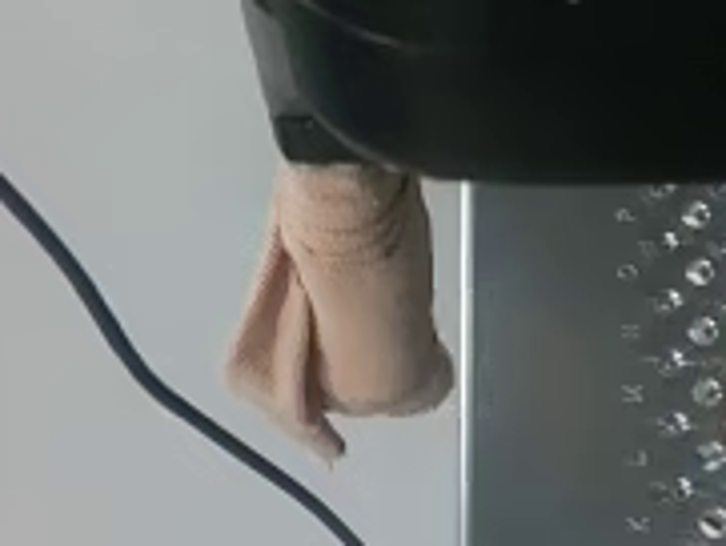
Q: So how far away from us is the surface at x=198, y=206 in this picture?
A: 41.7 cm.
Q: How far does the camera sit from the surface at x=571, y=543?
A: 34.7 cm.
Q: What depth does the camera see the surface at x=679, y=287 at?
A: 37.5 cm.
Q: Give the depth of the surface at x=527, y=387 relative to the camera.
A: 36.5 cm.
Q: Taking depth into account, what's the distance between the surface at x=198, y=206 and the surface at x=527, y=387?
A: 12.9 cm.
